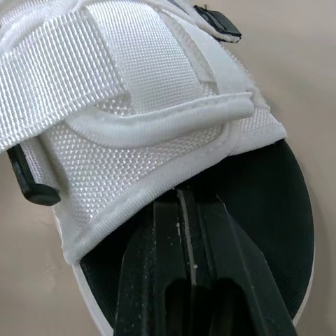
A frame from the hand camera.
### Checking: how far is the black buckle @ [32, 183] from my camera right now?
7.6 cm

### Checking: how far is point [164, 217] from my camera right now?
7.0 cm

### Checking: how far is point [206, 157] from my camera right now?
8.5 cm

